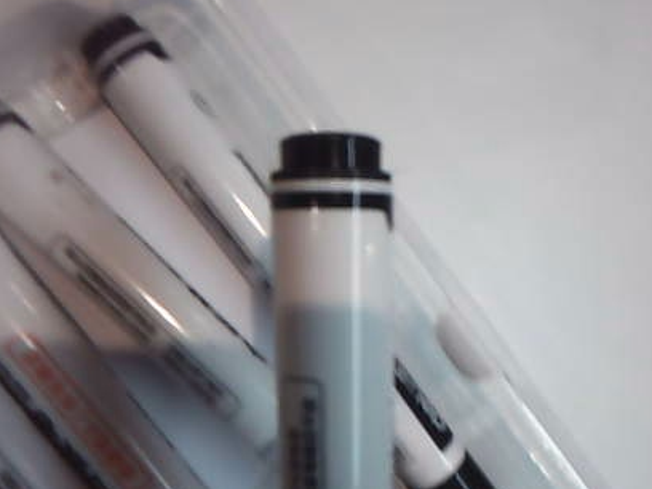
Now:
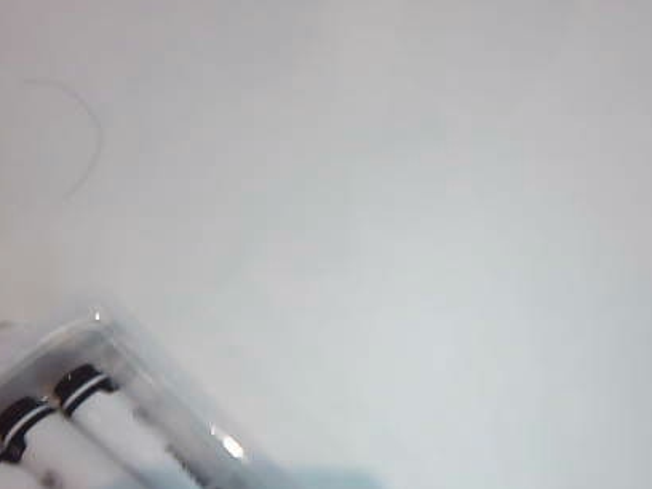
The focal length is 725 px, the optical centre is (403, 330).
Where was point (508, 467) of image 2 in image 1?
[611, 370]
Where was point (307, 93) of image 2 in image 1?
out of view
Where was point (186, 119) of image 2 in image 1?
out of view
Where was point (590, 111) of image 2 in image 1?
out of view
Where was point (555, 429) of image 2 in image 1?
out of view
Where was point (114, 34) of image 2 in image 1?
out of view
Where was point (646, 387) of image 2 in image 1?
out of view
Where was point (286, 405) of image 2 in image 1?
hidden
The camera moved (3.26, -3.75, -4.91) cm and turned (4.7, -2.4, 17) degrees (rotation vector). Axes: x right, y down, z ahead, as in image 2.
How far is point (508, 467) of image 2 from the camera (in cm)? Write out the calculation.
In image 1: (611, 370)
Lens distortion: small
Corrected for the turn = (611, 370) rotated by (-4.7, 2.4, -17) degrees = (656, 362)
Shift in x = 656 - 508 = 148 px
Pixels from centre = 656 - 403 = 253 px
Depth = (focal length * move right - pixels from centre * move ahead) / shift = (725 * 3.26 - 253 * (-4.91)) / 148 = (2363.5 - (-1242.23)) / 148 = 3605.73 / 148 = 24.4 cm
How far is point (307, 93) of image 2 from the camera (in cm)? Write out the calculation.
In image 1: out of view, so can't triangulate
Estimated depth: about 26.2 cm
